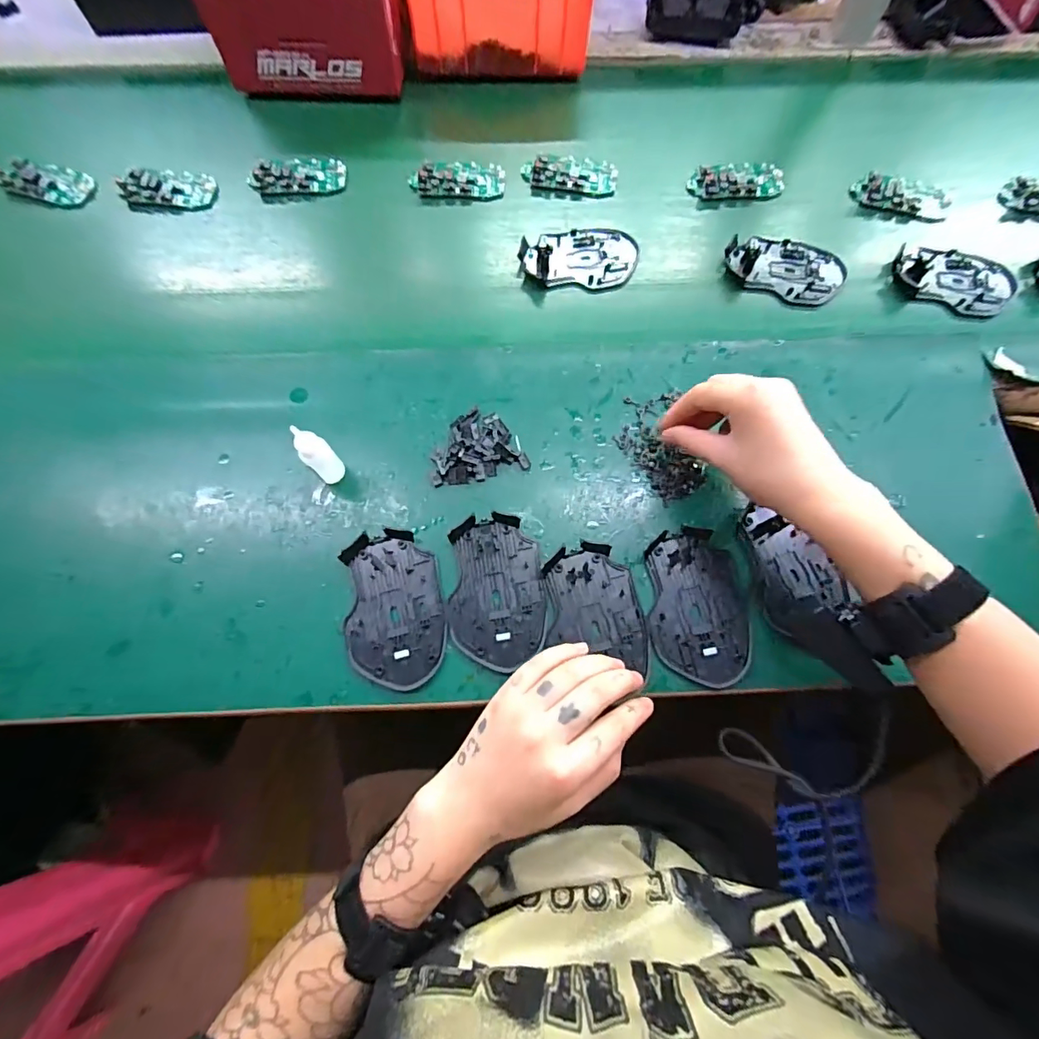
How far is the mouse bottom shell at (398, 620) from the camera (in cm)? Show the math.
Opposite edges: (388, 528), (400, 692)
True size ~ 12.4 cm
Apparent size = sqrt((400 - 388)**2 + (692 - 528)**2) = 164 px
Focal length ~ 480 px
Distance from the camera = focal length * true size / apparent size = 480 * 12.4 / 164 = 36.3 cm
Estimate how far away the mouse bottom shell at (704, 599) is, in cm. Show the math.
Opposite edges: (692, 527), (705, 688)
True size ~ 12.3 cm
Apparent size = sqrt((705 - 692)**2 + (688 - 527)**2) = 162 px
Distance from the camera = focal length * true size / apparent size = 480 * 12.3 / 162 = 36.4 cm
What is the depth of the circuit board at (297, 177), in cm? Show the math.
Opposite edges: (248, 178), (347, 176)
True size ~ 10.4 cm
Apparent size = sqrt((347 - 248)**2 + (178 - 176)**2) = 99 px
Distance from the camera = focal length * true size / apparent size = 480 * 10.4 / 99 = 50.4 cm
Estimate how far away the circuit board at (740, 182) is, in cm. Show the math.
Opposite edges: (685, 184), (784, 181)
True size ~ 10.3 cm
Apparent size = sqrt((784 - 685)**2 + (184 - 181)**2) = 99 px
Distance from the camera = focal length * true size / apparent size = 480 * 10.3 / 99 = 49.9 cm
